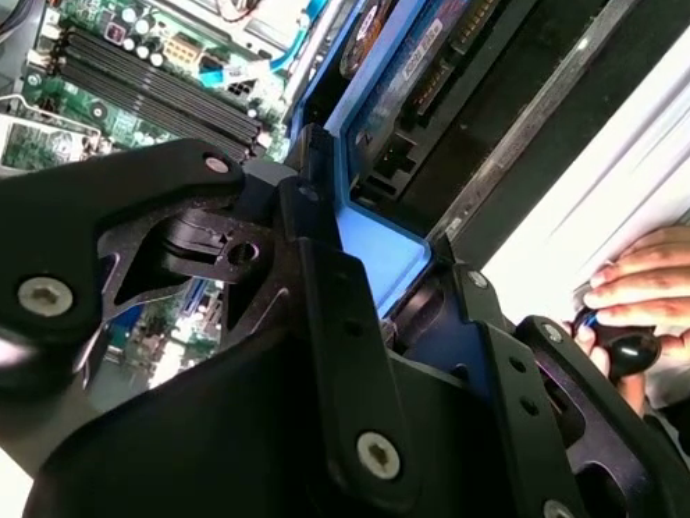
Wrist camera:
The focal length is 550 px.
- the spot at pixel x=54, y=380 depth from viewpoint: 6.6 cm.
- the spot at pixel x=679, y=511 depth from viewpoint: 8.8 cm.
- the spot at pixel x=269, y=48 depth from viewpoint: 33.8 cm.
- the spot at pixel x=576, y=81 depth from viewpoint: 18.7 cm.
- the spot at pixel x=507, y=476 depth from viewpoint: 7.6 cm.
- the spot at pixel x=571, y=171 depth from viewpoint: 39.6 cm.
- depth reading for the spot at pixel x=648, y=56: 18.1 cm.
